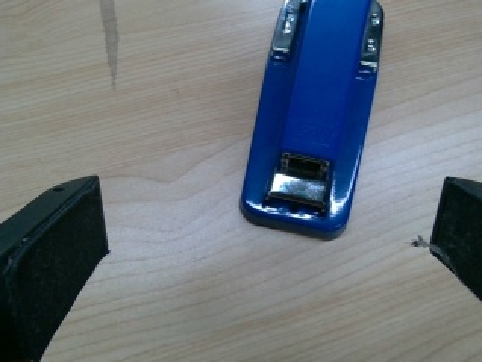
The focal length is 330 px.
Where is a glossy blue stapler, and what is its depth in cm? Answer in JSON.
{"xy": [322, 71], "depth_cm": 13.5}
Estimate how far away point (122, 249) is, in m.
0.160
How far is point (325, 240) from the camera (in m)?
0.151
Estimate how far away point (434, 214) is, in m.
0.151
